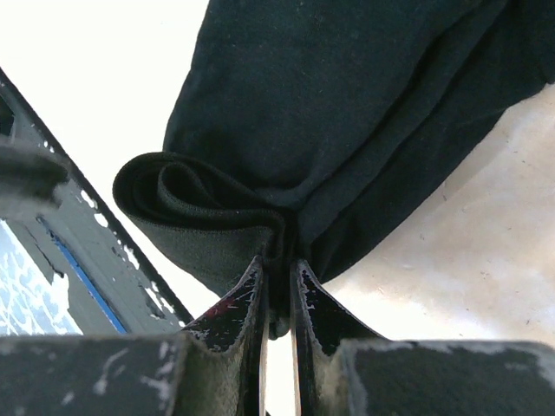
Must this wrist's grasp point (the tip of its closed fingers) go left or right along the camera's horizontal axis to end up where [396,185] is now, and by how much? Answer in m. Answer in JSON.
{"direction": "right", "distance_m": 0.037}

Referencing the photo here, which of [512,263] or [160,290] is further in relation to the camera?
[160,290]

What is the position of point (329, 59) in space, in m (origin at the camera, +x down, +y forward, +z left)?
(-0.048, 0.120, -0.017)

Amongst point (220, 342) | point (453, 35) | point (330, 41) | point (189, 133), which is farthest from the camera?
point (189, 133)

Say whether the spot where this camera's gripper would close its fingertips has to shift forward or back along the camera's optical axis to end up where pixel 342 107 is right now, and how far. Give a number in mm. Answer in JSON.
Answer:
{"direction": "back", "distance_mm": 27}

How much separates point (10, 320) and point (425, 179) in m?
0.442

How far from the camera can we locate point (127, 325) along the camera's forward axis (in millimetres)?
263

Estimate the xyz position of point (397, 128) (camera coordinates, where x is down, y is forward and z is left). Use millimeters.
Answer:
(-24, 112, -36)

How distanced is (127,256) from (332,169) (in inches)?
6.38

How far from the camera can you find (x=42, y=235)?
285mm

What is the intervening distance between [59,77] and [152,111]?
0.259 ft

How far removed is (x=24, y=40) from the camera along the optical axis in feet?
0.747

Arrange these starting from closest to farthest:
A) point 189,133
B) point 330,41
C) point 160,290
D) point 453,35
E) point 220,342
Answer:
point 220,342, point 453,35, point 330,41, point 189,133, point 160,290

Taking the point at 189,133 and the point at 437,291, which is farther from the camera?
the point at 189,133

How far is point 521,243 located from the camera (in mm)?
109

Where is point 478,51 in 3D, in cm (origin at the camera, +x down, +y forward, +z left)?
(-4.2, 9.7, -5.4)

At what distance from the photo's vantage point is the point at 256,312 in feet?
0.295

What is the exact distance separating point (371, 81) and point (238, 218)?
6.8 centimetres

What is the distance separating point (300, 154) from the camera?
0.137 m

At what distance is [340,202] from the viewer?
0.128 m

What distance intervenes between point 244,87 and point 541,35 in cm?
9.4

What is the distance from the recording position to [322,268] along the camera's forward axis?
5.61 inches

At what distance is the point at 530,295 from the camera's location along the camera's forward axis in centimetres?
11.2

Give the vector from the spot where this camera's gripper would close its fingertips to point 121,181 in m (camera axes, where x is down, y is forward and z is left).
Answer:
(-0.032, 0.008, 0.066)

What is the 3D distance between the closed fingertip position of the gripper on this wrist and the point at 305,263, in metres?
0.020

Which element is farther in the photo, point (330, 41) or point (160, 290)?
point (160, 290)
